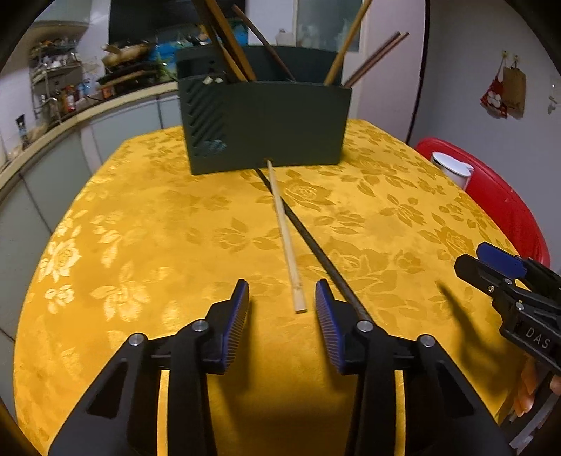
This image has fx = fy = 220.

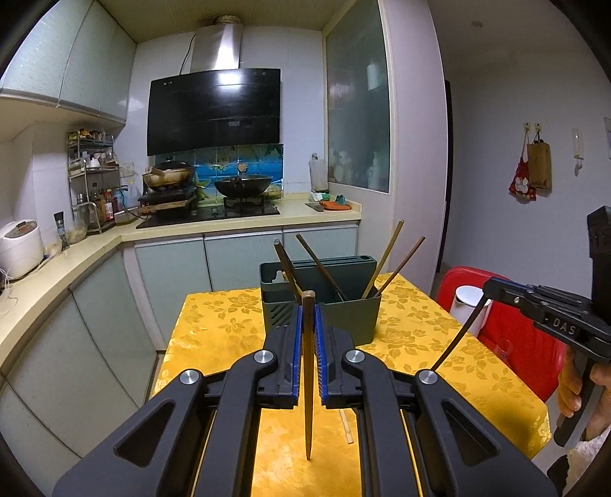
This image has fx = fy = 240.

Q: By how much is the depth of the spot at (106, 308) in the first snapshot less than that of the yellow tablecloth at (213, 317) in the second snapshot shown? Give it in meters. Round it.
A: 0.40 m
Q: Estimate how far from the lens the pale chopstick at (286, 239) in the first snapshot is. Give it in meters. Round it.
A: 0.17 m
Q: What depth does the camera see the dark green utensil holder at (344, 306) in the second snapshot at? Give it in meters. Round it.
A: 0.39 m
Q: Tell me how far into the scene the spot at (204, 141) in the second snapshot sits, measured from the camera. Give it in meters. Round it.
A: 1.19 m
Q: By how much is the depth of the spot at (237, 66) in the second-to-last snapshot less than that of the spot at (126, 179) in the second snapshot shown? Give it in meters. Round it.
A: 1.02 m
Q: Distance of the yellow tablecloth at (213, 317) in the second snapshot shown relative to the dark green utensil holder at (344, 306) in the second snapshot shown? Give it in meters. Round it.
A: 0.32 m
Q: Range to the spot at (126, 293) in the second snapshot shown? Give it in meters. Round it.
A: 0.89 m
